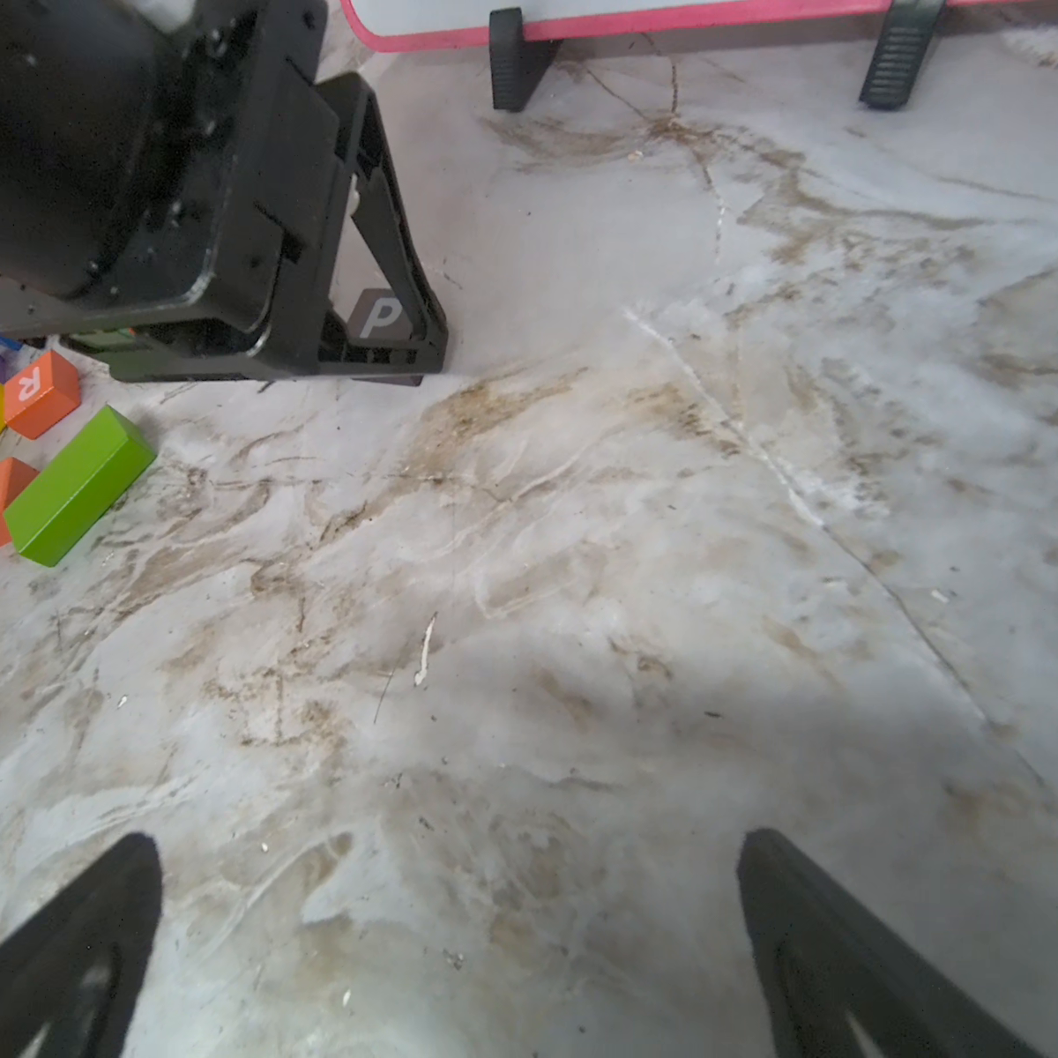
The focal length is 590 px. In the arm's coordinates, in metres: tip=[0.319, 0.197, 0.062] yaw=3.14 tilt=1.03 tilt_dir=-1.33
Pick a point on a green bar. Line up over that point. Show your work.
Green bar: pixel (80, 484)
Spot straight below the gripper: (535, 873)
Gap right in the picture ≈ -0.169 m
Gap up in the picture ≈ 0.125 m
Picture right, in the arm's axes = (cos(yaw), sin(yaw)) = (cos(3.14), sin(3.14)) = (-1.000, 0.002)
Picture up, in the arm's axes = (-sin(yaw), cos(yaw)) = (-0.002, -1.000)
Move = gap right · picture right + gap up · picture up = -0.169 · (-1.000, 0.002) + 0.125 · (-0.002, -1.000) = (0.169, -0.125) m
Goal = tip + move = (0.319, 0.197) + (0.169, -0.125) = (0.488, 0.072) m
Distance to move = √(0.169² + (-0.125)²) = 0.210 m
Lined up before the move (within 0.02 m)? 0.210 ≥ 0.02, so no
